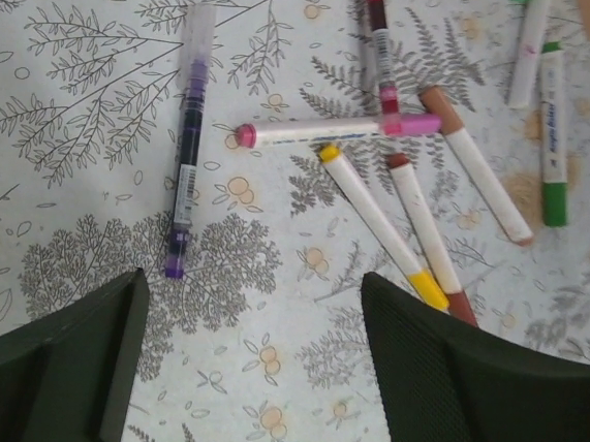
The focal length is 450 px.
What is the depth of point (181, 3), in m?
0.23
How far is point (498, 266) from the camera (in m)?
0.29
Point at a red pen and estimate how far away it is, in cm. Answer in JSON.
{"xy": [389, 122], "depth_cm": 24.6}
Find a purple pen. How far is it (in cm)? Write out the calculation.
Position in the image: (203, 11)
Opposite edges: (178, 277), (202, 4)
Size in the image = √((202 - 178)² + (277 - 4)²) = 274 px
Real size ≈ 14.2 cm
Distance = focal length · real size / size in the image = 450 · 14.2 / 274 = 23.3 cm
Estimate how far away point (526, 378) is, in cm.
5.7
